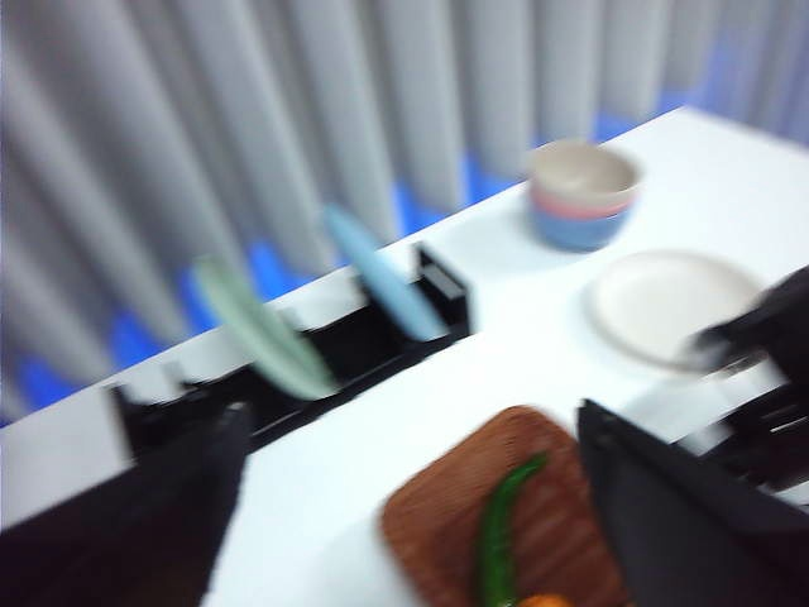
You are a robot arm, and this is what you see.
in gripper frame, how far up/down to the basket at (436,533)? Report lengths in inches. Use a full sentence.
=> The up/down move of the end effector in its own frame that lines it up with the basket at (436,533) is 12.2 in down.
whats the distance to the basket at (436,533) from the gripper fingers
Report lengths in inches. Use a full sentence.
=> The basket at (436,533) sits 17.2 in from the gripper's fingertips.
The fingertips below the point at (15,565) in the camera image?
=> No.
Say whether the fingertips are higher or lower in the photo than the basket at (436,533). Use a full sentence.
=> In the photo, the fingertips appear higher than the basket at (436,533).
